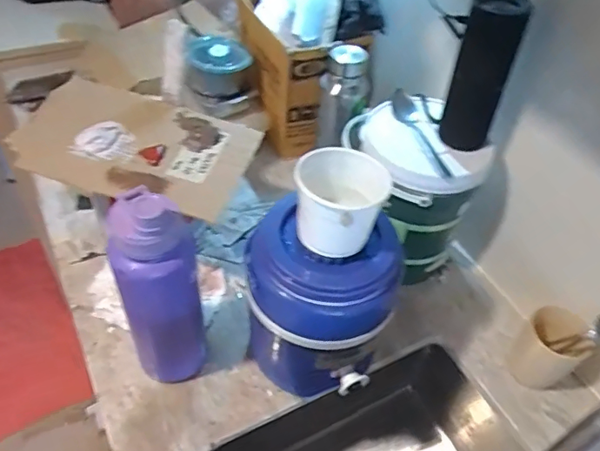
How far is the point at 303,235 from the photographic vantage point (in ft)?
1.852

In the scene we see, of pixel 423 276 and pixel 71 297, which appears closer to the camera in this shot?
pixel 71 297

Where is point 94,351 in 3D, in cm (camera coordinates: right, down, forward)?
(-26.7, 16.3, 68.7)

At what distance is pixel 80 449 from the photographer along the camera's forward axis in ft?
4.507

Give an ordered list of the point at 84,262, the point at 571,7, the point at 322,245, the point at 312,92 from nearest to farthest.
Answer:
the point at 322,245
the point at 571,7
the point at 84,262
the point at 312,92

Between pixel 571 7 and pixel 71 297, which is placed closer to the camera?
pixel 571 7

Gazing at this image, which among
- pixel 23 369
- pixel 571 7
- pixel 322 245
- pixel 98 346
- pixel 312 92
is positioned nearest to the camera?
pixel 322 245

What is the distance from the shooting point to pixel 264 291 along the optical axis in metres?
0.567

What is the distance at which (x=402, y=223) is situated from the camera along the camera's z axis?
72.3 centimetres

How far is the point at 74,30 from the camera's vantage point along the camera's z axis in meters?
1.063

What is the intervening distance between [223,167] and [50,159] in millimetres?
200

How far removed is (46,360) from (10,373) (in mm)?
99

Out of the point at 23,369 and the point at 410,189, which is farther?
the point at 23,369

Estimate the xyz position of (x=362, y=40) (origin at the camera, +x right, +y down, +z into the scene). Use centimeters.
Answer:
(10.0, -29.7, 84.8)

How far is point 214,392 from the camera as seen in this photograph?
67.2 centimetres

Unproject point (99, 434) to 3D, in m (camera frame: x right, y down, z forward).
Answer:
(-0.531, 0.554, 1.399)

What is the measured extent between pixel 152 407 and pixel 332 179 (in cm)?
35.9

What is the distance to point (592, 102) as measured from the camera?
692 mm

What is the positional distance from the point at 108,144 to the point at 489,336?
58.3cm

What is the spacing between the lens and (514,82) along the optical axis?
0.665m

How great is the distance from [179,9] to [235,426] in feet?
2.852

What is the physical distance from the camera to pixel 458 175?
65.8 centimetres

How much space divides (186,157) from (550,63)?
1.528 feet
